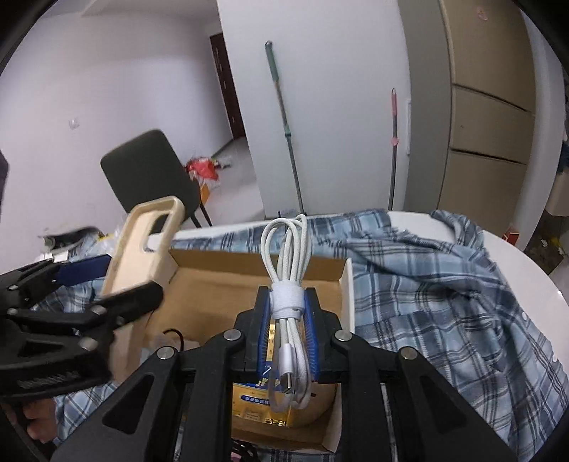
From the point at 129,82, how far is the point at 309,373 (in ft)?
8.382

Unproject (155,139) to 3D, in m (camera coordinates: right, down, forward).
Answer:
(-0.558, -0.428, 0.764)

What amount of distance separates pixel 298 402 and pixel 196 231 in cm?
35.2

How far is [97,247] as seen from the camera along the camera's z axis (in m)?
0.284

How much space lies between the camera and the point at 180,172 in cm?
97.3

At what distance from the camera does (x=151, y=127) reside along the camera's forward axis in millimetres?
1801

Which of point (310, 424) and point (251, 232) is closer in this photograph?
point (310, 424)

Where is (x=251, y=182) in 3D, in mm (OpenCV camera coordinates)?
(-341, -577, 2234)

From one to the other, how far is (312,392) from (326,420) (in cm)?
3.1

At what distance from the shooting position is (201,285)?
0.869ft

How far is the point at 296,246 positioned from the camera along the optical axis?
0.414ft

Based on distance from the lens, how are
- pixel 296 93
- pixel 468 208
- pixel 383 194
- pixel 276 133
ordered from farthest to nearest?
pixel 383 194 > pixel 276 133 > pixel 296 93 > pixel 468 208

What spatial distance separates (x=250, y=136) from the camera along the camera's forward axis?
1.173 metres

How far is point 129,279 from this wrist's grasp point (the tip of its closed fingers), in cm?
12.2

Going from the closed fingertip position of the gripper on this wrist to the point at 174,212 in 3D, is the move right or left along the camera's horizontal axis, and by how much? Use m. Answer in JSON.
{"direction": "left", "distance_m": 0.081}

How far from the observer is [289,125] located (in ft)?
3.595

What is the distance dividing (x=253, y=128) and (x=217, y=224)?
89.0 centimetres

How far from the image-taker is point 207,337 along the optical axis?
8.21 inches

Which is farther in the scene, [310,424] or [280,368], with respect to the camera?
[310,424]

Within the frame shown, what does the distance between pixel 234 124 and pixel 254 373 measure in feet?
13.832

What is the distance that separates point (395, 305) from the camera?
20.1cm

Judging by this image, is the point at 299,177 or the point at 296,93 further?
the point at 299,177

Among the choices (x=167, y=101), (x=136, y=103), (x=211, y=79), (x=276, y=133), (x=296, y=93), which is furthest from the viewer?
(x=211, y=79)

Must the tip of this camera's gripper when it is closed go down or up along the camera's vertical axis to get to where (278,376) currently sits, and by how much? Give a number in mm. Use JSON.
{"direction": "down", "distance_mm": 23}

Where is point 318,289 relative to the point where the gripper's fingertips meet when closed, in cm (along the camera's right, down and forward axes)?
(3.8, 2.2, 11.0)

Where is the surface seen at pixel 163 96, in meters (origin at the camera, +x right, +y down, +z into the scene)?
(-1.410, -1.657, 1.876)

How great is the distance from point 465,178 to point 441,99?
33.1 centimetres
